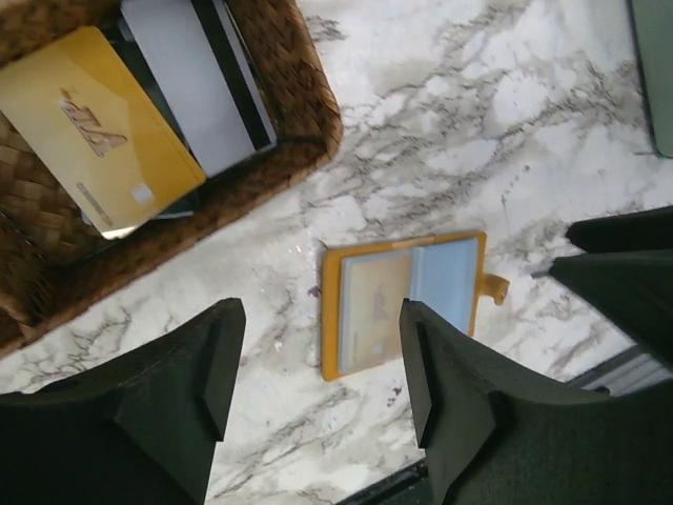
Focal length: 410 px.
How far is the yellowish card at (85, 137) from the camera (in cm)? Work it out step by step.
Real size: about 5.7 cm
Opposite edges: (47, 165), (145, 94)
Size in pixels = sqrt((145 - 47)^2 + (165 - 94)^2) = 121 px
Distance = focal length * real size / size in pixels = 410 * 5.7 / 121 = 19.3 cm
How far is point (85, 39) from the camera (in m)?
0.186
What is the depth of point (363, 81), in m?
0.275
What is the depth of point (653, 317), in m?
0.207
